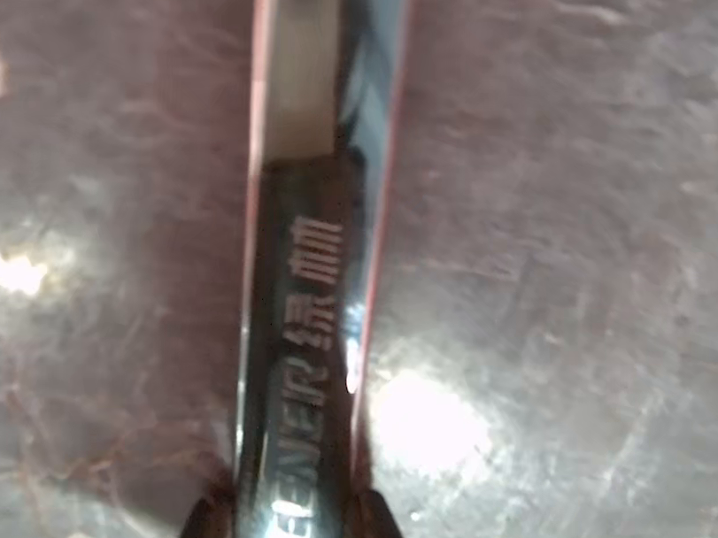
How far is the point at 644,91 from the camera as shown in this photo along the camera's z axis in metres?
0.08

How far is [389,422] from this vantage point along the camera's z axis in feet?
0.32

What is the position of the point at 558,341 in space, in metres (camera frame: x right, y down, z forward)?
(0.029, 0.009, 0.095)

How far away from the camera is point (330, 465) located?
9.2cm

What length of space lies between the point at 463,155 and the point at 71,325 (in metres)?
0.06

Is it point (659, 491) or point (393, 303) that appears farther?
point (659, 491)

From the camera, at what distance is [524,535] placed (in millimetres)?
113

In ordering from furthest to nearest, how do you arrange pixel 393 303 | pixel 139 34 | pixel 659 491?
1. pixel 659 491
2. pixel 393 303
3. pixel 139 34

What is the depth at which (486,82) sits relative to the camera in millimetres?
75

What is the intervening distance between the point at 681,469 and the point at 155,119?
0.10m

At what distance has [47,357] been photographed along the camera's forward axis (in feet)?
0.27

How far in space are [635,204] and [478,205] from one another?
22mm

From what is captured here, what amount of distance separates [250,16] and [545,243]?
1.97 inches

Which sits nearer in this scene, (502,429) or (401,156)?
(401,156)

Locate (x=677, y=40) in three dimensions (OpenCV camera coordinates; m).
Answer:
(0.039, -0.027, 0.077)

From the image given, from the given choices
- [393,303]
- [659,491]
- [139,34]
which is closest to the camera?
[139,34]

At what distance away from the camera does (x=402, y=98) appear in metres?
0.07

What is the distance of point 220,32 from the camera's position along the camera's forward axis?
0.07 metres

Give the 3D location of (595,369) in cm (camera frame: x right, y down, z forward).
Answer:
(3.5, 1.3, 9.9)

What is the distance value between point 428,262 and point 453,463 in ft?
0.11

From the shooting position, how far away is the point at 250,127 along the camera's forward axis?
7.3 centimetres

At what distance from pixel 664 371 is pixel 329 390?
5.3 cm
